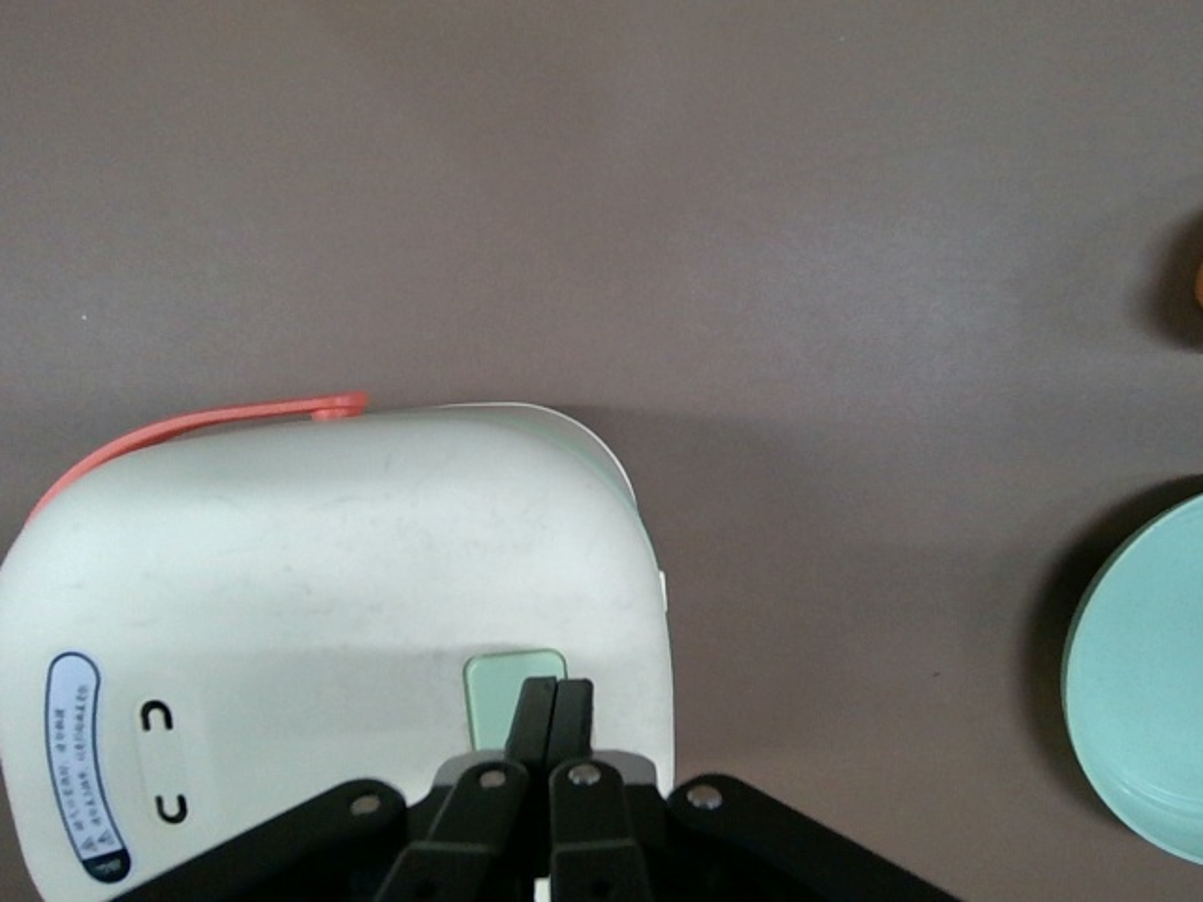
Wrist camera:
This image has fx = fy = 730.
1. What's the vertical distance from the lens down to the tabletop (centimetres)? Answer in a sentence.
The camera is 36 cm above the tabletop.
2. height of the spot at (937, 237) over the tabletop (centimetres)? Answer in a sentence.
Measured up from the tabletop, the spot at (937, 237) is at 0 cm.
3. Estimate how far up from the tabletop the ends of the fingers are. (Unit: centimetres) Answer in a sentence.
The fingertips are 21 cm off the tabletop.
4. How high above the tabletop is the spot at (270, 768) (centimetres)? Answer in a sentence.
The spot at (270, 768) is 18 cm above the tabletop.
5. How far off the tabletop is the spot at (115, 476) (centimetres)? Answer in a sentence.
Relative to the tabletop, the height of the spot at (115, 476) is 17 cm.
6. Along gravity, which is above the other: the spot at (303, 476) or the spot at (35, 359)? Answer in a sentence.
Of the spot at (303, 476) and the spot at (35, 359), the spot at (303, 476) is higher.
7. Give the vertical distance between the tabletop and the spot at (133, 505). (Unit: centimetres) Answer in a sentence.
Measured up from the tabletop, the spot at (133, 505) is at 17 cm.
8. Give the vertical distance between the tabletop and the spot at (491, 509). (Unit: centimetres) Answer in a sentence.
Relative to the tabletop, the height of the spot at (491, 509) is 18 cm.
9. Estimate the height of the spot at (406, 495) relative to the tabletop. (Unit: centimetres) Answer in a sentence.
Relative to the tabletop, the height of the spot at (406, 495) is 18 cm.
